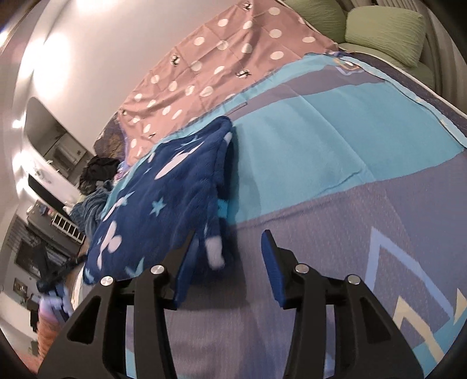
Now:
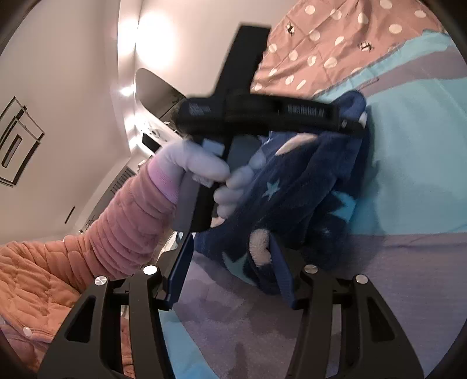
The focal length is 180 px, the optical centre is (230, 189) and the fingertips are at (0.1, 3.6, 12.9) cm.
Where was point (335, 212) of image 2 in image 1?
[216, 213]
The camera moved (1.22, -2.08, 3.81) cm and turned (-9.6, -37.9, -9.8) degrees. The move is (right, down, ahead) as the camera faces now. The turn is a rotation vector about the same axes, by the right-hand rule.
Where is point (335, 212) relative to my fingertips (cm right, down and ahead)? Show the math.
Same point in image 1: (216, 213)
Lens distortion: too large to triangulate
Depth by eye ≈ 15.7 cm
Right of the camera ≈ 10.5 cm
Down from the camera ≈ 2.3 cm
From the fingertips = (right, down, depth) - fingertips = (10.5, 2.3, 15.7) - (0.1, 3.6, 12.9) = (10.4, -1.3, 2.8) cm
Between the fingers? no
